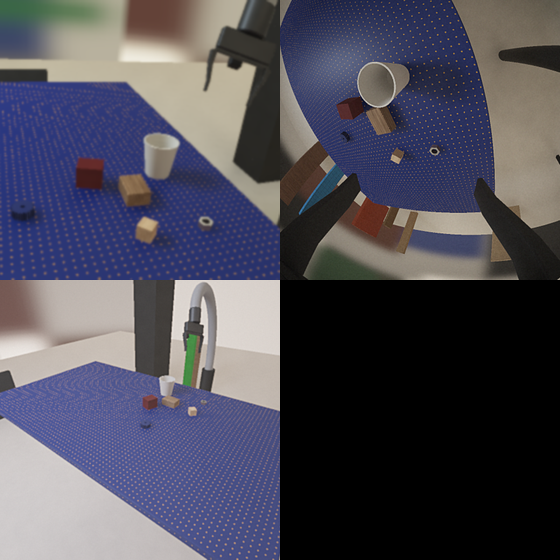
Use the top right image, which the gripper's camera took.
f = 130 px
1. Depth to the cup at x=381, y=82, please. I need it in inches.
approximately 10.3 inches
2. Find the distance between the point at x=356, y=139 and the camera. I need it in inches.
approximately 17.9 inches
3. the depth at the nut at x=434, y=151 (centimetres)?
approximately 36.1 centimetres
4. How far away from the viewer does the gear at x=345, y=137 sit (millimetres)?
approximately 442 millimetres
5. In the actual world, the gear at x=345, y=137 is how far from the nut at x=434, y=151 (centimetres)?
approximately 34.3 centimetres
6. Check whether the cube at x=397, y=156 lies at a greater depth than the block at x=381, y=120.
yes
